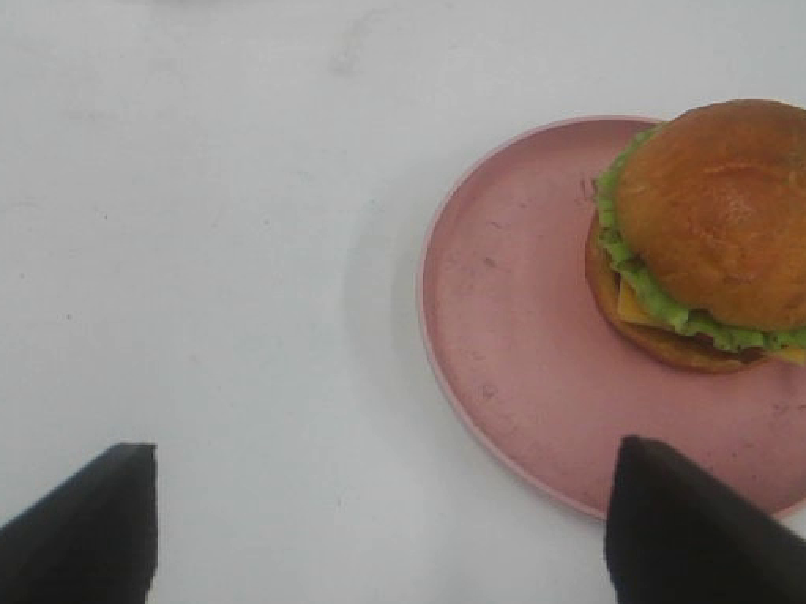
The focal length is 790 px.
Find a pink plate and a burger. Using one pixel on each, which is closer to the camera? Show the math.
Pink plate: at (537, 374), depth ≈ 35.7 cm
Burger: at (737, 243), depth ≈ 29.7 cm
Depths: 29.7 < 35.7
Closer: burger
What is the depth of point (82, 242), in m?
0.382
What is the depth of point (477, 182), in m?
0.389
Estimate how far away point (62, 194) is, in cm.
39.5
